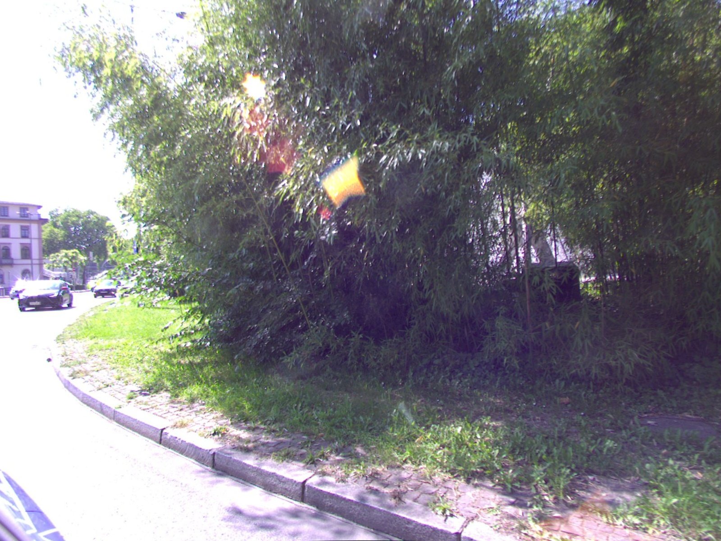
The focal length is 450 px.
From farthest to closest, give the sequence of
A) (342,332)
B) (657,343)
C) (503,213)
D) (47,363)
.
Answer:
(47,363)
(342,332)
(503,213)
(657,343)

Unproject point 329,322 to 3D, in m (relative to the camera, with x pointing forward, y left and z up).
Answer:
(5.98, 0.41, -0.67)

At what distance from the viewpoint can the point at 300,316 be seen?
7.02m

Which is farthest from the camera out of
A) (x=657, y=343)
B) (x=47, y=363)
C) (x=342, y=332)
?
(x=47, y=363)

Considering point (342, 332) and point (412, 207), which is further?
point (342, 332)

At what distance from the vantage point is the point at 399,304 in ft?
23.3

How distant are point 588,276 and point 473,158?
1.58 metres

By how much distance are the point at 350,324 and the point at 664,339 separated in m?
3.33

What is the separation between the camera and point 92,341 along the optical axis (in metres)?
9.29

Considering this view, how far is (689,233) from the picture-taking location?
176 inches

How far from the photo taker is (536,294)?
460 centimetres

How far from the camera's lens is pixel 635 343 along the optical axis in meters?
4.31

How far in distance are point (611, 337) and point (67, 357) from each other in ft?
27.2

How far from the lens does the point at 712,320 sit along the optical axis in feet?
16.6

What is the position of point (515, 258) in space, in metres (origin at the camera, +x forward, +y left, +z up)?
(4.73, -1.65, 0.13)

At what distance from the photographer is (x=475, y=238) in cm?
495

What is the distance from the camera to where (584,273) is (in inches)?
166

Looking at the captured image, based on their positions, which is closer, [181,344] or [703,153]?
[703,153]

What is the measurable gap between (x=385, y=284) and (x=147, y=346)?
4.92 m

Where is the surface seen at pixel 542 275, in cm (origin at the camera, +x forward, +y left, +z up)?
(485, -198, -5)

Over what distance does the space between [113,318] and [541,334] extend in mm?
14631

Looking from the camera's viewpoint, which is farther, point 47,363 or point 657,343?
point 47,363

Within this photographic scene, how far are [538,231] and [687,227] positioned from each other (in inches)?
55.4
